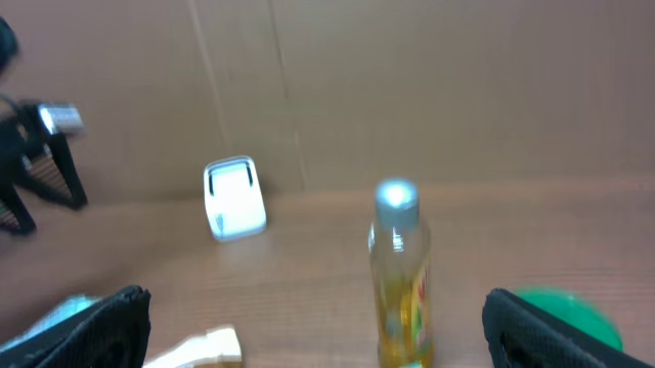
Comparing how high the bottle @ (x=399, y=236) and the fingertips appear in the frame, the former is higher.
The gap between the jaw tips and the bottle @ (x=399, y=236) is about 14.8 cm.
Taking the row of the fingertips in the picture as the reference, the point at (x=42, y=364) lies below it.
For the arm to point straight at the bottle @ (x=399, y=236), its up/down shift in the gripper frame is 6.0 cm down.
